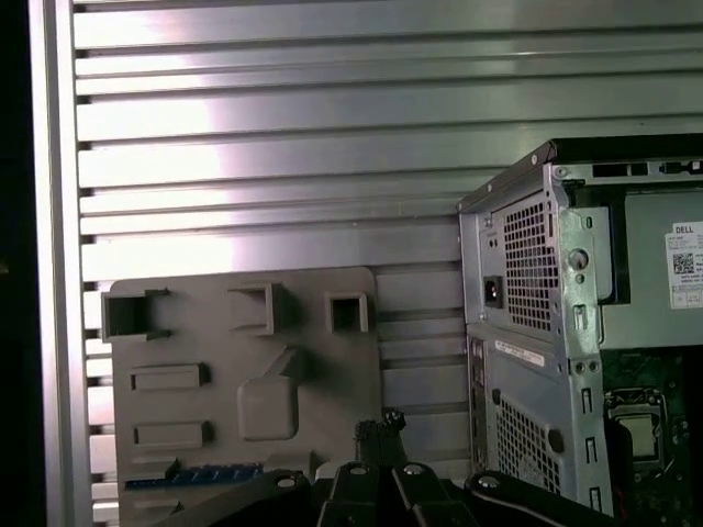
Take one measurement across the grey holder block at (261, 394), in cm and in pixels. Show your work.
True span ≈ 3.0 cm
Edges: (237, 394), (297, 394)
Span in pixels = 297 - 237 = 60 px
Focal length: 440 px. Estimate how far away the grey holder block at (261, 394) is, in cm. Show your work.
Distance from the camera = focal length * true span / span in pixels = 440 * 3.0 / 60 = 22.0 cm
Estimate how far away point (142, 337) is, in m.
0.32
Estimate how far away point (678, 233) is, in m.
0.21
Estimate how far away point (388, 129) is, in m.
0.37
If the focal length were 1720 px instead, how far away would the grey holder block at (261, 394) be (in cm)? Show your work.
Distance from the camera = focal length * true span / span in pixels = 1720 * 3.0 / 60 = 86.0 cm
